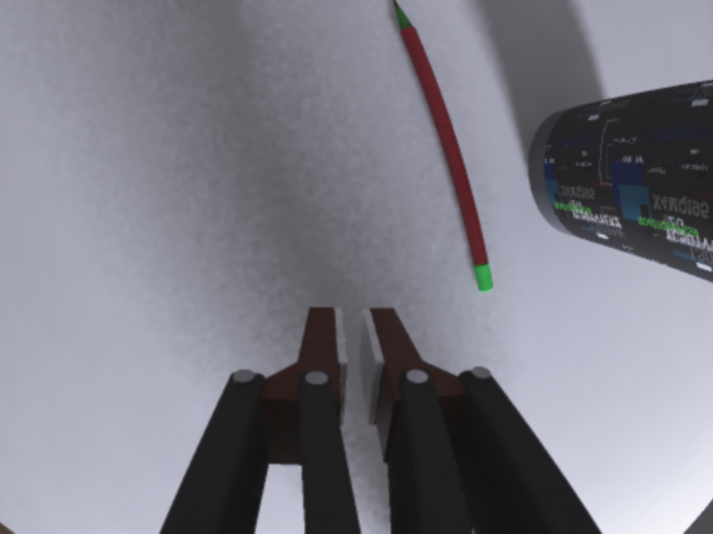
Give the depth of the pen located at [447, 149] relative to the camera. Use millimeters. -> 150mm.
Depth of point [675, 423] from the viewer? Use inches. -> 9.1in.
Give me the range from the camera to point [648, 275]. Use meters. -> 0.184m.
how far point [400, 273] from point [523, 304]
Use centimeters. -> 7.3cm.
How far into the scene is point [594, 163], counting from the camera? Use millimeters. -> 111mm.
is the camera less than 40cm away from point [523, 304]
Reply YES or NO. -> YES.
